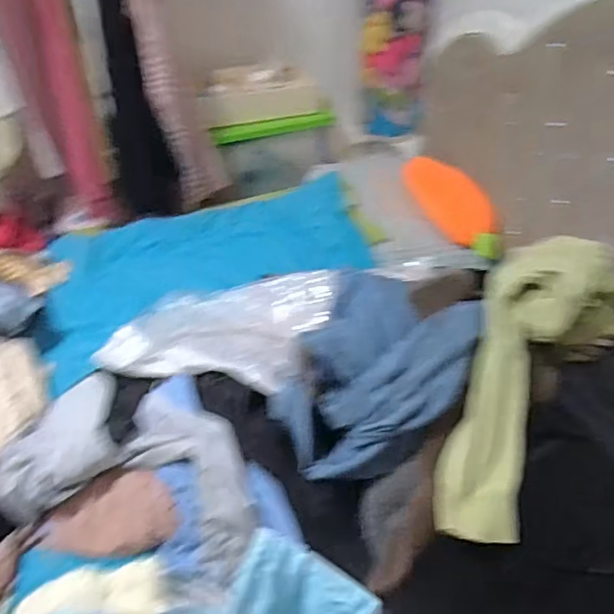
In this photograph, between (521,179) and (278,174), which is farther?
(278,174)

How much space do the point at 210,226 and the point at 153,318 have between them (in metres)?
0.52

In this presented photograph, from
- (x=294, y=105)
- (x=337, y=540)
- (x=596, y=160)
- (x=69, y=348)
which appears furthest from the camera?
(x=294, y=105)

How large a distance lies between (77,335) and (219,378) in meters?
0.53

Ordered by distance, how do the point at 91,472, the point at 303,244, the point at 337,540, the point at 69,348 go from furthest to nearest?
the point at 303,244 → the point at 69,348 → the point at 91,472 → the point at 337,540

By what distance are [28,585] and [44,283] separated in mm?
741

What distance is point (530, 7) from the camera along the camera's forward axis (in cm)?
155.1

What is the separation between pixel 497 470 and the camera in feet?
2.41

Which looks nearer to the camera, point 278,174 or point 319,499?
point 319,499

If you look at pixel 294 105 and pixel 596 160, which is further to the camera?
pixel 294 105

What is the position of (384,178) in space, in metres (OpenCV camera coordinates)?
(0.253, -0.416, 1.780)

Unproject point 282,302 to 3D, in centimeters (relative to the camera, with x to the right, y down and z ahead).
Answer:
(-5.5, -1.1, 122.9)

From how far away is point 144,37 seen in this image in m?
1.41

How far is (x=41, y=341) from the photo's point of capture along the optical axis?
4.187ft

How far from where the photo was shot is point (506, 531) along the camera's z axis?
698 mm

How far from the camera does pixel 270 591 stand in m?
0.35

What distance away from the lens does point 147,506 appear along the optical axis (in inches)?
36.41

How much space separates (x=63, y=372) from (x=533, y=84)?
127.7 cm

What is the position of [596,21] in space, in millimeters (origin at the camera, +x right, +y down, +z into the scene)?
(590, -582, 1119)

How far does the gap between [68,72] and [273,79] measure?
0.69 m

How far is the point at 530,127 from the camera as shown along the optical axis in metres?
1.34

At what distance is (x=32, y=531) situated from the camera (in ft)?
3.00

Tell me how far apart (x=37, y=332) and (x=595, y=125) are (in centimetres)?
133.8
